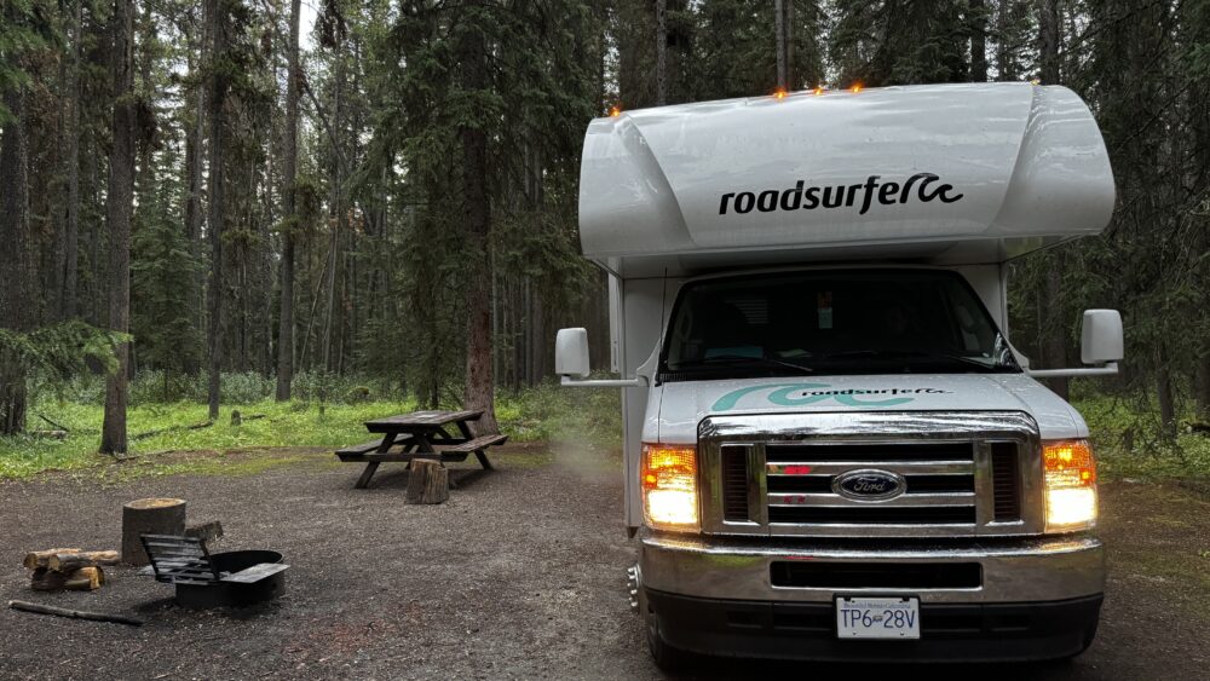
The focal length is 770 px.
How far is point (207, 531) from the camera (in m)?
6.81
